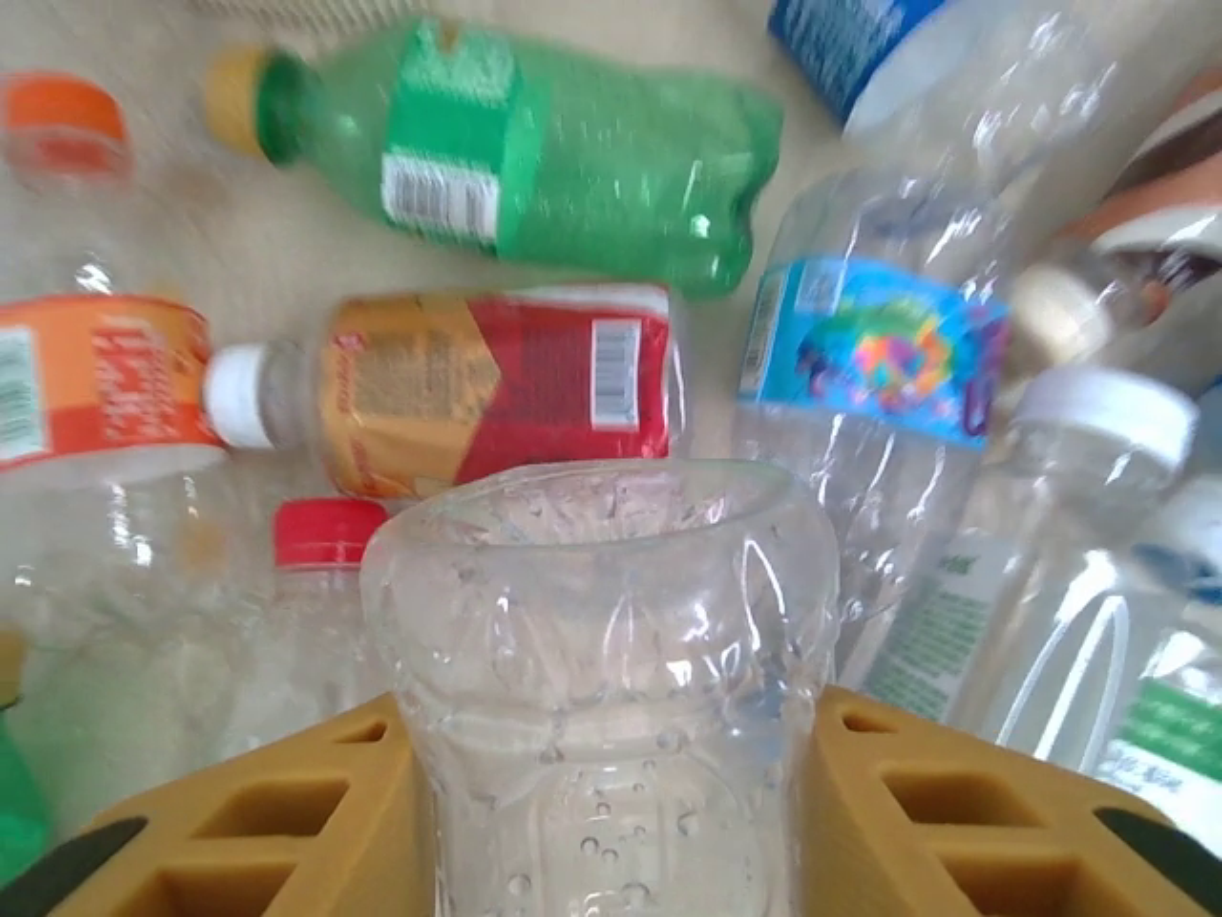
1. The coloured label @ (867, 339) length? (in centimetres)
6.6 centimetres.
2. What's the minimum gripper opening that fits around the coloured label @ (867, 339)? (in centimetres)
3.6 centimetres.
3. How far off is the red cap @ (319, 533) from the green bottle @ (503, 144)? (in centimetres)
11.4 centimetres.
